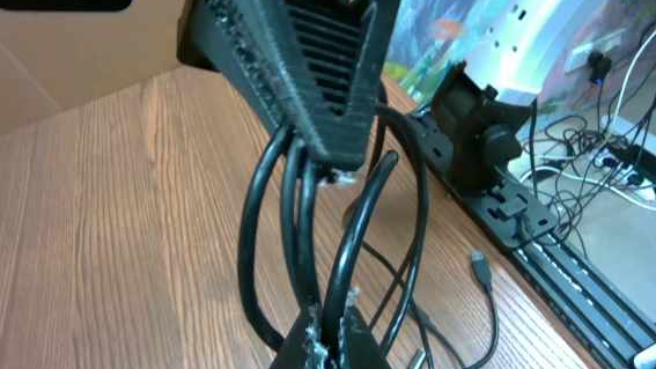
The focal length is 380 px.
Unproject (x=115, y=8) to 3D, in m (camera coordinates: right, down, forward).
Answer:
(-0.074, -0.062, 0.130)

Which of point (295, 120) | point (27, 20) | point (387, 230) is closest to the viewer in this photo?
point (295, 120)

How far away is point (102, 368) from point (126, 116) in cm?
45.2

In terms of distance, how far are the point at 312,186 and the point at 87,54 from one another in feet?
2.531

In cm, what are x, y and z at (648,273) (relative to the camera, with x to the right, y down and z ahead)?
(100.8, 28.0, 115.8)

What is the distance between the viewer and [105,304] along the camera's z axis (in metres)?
0.465

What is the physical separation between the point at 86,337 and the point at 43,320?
0.071 meters

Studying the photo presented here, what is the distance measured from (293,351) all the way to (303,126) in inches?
2.21

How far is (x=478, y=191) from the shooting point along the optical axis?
0.432 m

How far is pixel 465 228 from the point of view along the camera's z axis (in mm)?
447

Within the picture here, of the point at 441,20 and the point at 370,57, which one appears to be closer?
the point at 370,57

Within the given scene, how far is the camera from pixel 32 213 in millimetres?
584

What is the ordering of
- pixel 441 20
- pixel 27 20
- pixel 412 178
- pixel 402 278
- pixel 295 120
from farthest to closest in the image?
1. pixel 441 20
2. pixel 27 20
3. pixel 412 178
4. pixel 402 278
5. pixel 295 120

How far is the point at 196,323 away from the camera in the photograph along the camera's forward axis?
431 mm

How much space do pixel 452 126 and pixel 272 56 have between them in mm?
293

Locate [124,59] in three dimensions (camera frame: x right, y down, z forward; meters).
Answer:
(-0.392, -0.241, 0.722)

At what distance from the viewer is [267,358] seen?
39.4cm

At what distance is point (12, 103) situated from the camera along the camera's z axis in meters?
0.701

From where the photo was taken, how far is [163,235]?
20.26 inches

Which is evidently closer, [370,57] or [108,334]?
[370,57]

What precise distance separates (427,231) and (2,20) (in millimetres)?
740

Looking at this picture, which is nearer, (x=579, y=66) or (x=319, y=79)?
(x=319, y=79)

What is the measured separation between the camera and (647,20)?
1.243m
